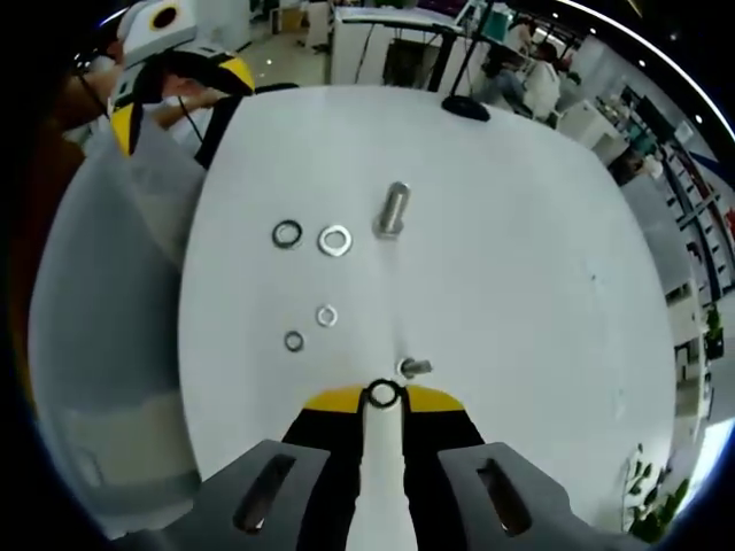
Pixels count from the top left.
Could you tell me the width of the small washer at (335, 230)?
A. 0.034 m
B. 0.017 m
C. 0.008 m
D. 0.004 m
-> A
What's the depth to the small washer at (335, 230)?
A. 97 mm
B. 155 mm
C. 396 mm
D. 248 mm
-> D
